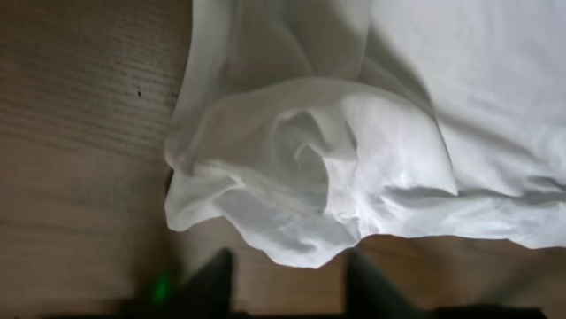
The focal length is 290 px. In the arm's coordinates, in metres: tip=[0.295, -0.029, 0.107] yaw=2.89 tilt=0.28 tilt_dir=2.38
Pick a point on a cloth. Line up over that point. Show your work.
Cloth: at (370, 113)
Where the gripper would land: (249, 142)
Offset right in the image ≈ 0.076 m
Offset up in the image ≈ 0.007 m
Image right, in the arm's axes = (cos(yaw), sin(yaw)) = (cos(2.89), sin(2.89)) = (-0.969, 0.249)
Image up, in the arm's axes = (-sin(yaw), cos(yaw)) = (-0.249, -0.969)
Move = offset right × image right + offset up × image up = 0.076 × (-0.969, 0.249) + 0.007 × (-0.249, -0.969) = (-0.075, 0.012) m
Target = tip + move = (0.295, -0.029) + (-0.075, 0.012) = (0.220, -0.017) m
Distance to move = √((-0.075)² + 0.012²) = 0.076 m
Lined up to begin with (within 0.02 m)? 0.076 ≥ 0.02, so no
